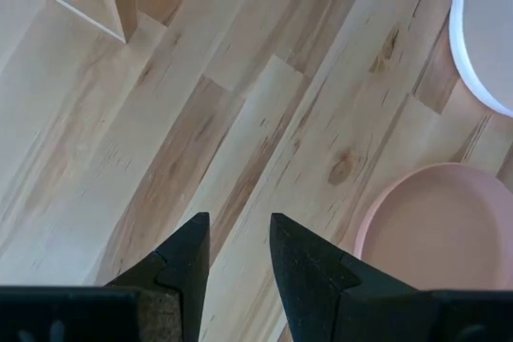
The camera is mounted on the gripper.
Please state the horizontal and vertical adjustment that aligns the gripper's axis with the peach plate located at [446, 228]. 0.220 m right, then 0.100 m down
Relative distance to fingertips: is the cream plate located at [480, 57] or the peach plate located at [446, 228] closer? the peach plate
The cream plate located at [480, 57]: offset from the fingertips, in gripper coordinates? 0.257 m right, then 0.061 m up, then 0.235 m forward
